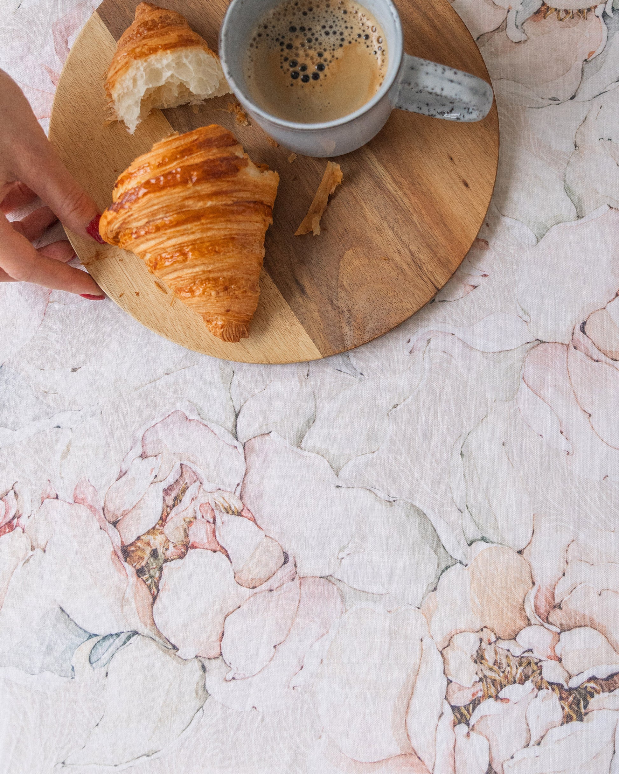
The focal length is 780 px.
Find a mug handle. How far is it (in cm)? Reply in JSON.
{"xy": [442, 91], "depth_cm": 34.7}
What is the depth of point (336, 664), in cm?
41.1
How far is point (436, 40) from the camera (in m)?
0.39
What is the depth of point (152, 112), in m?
0.40
